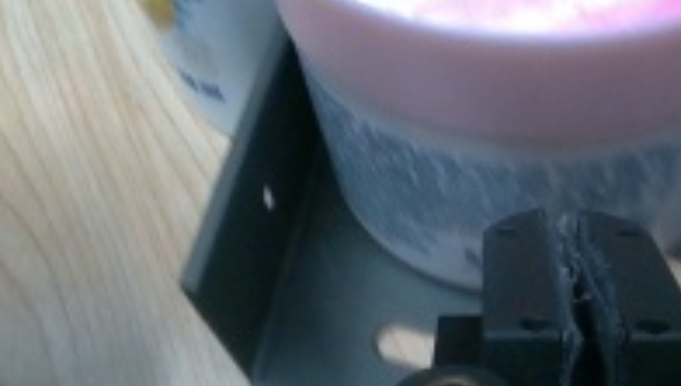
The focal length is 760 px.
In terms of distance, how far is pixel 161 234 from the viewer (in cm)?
18.1

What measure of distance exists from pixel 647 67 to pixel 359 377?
82 millimetres

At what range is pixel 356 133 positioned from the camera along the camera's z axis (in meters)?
0.131

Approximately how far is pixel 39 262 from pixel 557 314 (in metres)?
0.140

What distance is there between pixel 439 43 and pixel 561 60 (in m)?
0.016

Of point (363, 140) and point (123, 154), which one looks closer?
point (363, 140)

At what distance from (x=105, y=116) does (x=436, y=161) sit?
0.117 meters

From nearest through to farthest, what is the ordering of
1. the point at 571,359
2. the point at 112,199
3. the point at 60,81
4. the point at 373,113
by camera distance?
the point at 571,359 < the point at 373,113 < the point at 112,199 < the point at 60,81

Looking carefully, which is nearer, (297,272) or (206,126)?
(297,272)

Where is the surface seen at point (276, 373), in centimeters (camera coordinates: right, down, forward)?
(-1.2, 3.6, 15.2)

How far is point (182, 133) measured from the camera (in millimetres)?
200

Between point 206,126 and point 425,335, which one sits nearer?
point 425,335

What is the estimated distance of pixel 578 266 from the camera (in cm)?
8.8

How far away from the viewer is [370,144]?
0.424 feet

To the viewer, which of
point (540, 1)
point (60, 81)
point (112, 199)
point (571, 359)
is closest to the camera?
point (571, 359)

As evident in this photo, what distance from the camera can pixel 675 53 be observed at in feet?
0.314

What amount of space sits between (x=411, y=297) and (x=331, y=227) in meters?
0.026

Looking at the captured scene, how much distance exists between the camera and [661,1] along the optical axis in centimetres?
9.5

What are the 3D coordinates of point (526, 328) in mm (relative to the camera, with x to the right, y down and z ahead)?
(19, 14, 74)

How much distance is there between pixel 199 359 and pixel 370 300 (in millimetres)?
36

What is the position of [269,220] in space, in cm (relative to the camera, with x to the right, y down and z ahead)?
(-1.3, 0.6, 15.4)

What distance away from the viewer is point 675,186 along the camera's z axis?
124mm

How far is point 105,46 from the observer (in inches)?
8.92
